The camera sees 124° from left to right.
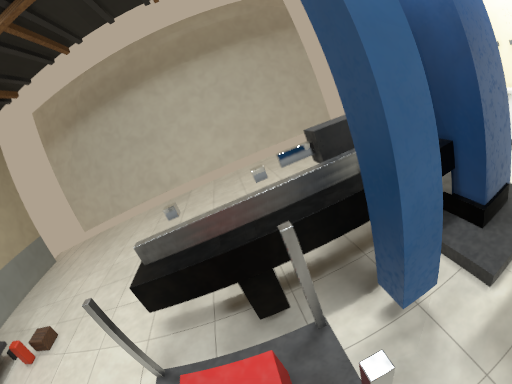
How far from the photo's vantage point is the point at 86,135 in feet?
19.184

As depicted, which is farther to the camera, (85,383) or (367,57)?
(85,383)

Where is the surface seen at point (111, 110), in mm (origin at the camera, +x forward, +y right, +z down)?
(5814, -4275, -2411)

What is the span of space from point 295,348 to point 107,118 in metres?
7.381

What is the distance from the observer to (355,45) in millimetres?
537

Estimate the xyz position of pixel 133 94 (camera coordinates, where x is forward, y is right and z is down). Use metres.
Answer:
(5.819, -3.546, -2.822)

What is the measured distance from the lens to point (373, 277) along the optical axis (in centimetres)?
134.0

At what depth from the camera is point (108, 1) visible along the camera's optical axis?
280.2cm

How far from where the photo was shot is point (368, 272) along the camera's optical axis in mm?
1400

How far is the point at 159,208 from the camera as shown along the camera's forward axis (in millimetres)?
5233

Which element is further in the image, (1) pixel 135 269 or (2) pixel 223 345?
(1) pixel 135 269

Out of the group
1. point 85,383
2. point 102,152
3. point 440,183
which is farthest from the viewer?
point 102,152

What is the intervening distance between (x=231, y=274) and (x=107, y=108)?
22.803 ft

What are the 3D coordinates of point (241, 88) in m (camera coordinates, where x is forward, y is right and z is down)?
(6.320, -0.415, -2.959)

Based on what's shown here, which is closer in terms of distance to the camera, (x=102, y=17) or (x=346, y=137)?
(x=346, y=137)

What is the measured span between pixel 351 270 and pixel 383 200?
0.906 meters

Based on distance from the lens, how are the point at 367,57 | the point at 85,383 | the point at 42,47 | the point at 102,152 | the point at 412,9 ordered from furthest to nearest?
1. the point at 102,152
2. the point at 42,47
3. the point at 85,383
4. the point at 412,9
5. the point at 367,57

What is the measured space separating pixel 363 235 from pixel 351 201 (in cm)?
81.4

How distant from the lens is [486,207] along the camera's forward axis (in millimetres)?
1001

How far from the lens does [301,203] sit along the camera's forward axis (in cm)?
125.2

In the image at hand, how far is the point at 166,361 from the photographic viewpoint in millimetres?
1249

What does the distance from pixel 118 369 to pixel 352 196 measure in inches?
79.75

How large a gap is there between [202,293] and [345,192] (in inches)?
35.84
